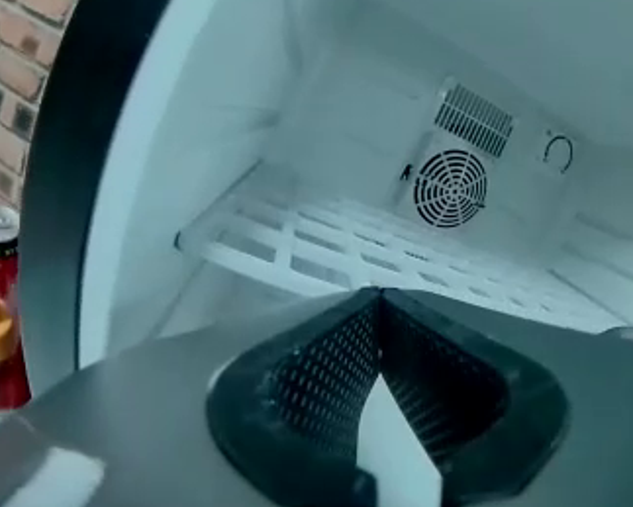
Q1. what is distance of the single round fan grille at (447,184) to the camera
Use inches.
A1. 10.0 in

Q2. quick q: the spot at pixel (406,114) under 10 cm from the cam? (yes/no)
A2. no

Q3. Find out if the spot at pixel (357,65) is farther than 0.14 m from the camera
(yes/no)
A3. yes

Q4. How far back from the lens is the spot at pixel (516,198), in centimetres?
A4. 27.5 cm

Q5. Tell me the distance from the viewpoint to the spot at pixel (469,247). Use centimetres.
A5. 29.3 cm

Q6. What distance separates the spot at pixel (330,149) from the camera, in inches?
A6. 9.6 in

